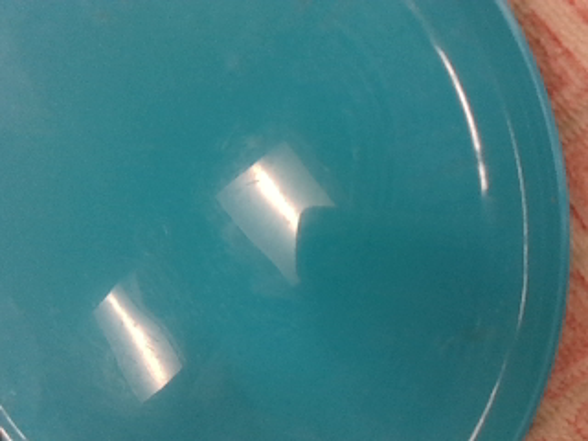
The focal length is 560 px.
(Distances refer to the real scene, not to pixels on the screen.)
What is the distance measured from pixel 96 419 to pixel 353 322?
7.4cm

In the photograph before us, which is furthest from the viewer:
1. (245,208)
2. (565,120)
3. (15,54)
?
(15,54)

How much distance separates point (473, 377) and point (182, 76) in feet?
0.287

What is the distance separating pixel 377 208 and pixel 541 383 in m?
0.043

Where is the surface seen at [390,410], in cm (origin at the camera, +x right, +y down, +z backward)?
(1.7, 3.9, -11.4)

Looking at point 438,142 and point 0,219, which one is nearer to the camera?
point 438,142

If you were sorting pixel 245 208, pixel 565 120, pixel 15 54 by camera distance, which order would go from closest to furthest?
1. pixel 565 120
2. pixel 245 208
3. pixel 15 54

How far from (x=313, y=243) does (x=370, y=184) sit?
0.057ft

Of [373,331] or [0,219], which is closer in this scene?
[373,331]

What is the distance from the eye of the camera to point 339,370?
117mm

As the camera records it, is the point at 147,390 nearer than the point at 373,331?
No

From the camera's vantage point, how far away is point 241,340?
0.125m

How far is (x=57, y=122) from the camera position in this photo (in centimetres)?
14.0

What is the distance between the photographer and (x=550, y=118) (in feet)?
0.307

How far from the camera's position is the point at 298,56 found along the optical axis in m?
0.116

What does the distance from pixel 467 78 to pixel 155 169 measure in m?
0.071

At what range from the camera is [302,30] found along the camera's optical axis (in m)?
0.116

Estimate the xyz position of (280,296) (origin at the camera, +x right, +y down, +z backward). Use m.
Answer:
(-0.005, 0.017, -0.121)

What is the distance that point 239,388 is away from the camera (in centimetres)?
12.7

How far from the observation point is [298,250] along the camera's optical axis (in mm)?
119

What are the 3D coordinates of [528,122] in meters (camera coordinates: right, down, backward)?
(0.038, -0.017, -0.097)

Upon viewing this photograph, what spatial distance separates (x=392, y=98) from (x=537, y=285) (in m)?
0.044

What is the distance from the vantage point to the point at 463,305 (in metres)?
0.107
